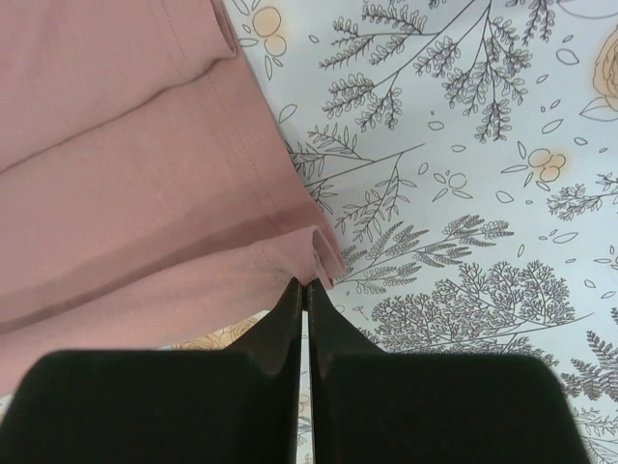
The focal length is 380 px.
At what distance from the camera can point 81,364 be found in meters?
0.03

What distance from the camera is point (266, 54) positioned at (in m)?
0.17

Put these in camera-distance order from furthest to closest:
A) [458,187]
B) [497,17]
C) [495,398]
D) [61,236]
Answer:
1. [61,236]
2. [458,187]
3. [497,17]
4. [495,398]

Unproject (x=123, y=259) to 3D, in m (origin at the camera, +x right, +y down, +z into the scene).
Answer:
(-0.113, 0.014, 0.229)

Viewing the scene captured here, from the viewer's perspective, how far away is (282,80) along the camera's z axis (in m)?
0.17

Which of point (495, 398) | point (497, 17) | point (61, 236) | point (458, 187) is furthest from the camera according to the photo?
point (61, 236)

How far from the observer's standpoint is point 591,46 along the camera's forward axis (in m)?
0.15

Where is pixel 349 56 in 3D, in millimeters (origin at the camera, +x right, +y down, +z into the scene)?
(17, -79, 165)

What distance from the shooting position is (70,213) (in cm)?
22.0

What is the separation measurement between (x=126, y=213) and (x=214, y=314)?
8.4cm

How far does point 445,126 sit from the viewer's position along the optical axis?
0.564ft

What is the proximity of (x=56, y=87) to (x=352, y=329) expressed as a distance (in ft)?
0.63

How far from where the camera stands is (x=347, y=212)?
7.74 inches

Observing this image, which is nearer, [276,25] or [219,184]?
[276,25]

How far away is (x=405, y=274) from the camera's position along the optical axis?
208 millimetres

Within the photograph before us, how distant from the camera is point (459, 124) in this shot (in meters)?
0.17

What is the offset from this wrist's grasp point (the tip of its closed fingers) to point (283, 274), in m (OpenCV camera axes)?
(-0.009, -0.003, 0.009)

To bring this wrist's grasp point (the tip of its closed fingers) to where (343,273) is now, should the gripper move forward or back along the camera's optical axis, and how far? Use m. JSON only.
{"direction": "forward", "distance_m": 0.058}

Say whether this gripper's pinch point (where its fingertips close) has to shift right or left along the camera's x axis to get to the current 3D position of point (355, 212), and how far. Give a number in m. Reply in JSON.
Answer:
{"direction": "right", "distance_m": 0.025}

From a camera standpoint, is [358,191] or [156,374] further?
[358,191]

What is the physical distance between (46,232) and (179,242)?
85 mm

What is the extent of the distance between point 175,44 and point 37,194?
12.5cm

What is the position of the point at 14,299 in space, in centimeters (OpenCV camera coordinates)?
(-19.8, 4.2, 25.1)

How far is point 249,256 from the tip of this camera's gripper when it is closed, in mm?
27

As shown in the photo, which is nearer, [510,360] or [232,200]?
[510,360]

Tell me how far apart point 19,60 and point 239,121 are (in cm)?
11.3

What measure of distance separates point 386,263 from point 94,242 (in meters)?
0.17
